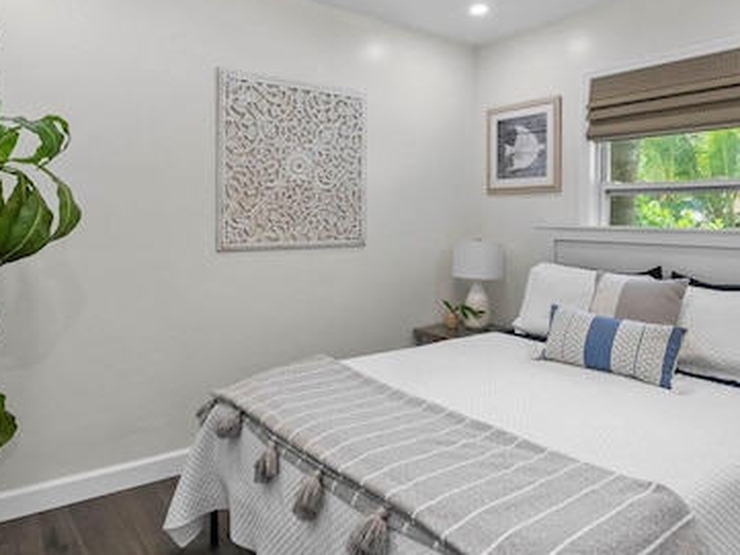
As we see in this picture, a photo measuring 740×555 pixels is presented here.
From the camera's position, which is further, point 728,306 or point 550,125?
point 550,125

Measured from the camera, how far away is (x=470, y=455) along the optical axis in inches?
67.0

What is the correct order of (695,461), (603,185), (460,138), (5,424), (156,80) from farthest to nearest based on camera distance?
(460,138) → (603,185) → (156,80) → (5,424) → (695,461)

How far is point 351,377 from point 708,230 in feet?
6.39

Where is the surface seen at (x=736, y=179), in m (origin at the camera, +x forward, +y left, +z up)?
(3.00, -1.87, 0.51)

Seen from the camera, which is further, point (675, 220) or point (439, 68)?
point (439, 68)

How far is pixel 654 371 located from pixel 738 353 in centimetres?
40

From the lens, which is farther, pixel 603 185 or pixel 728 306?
pixel 603 185

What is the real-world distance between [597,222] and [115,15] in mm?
2882

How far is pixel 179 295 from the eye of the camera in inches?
120

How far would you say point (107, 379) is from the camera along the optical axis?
287cm

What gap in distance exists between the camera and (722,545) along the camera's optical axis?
1546mm

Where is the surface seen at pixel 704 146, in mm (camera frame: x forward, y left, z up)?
(3134, -1788, 710)

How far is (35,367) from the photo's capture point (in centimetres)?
267

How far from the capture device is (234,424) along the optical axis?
2133 millimetres

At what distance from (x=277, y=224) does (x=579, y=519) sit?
2.34 m

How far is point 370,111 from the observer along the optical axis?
3675 millimetres

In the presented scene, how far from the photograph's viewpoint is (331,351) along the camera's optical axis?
143 inches

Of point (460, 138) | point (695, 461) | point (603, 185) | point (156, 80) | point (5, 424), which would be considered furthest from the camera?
point (460, 138)

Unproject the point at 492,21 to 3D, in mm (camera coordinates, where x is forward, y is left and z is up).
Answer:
(3666, -785, 1644)

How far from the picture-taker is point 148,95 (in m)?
2.84

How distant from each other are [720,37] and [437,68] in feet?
5.66

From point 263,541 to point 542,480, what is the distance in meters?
0.91
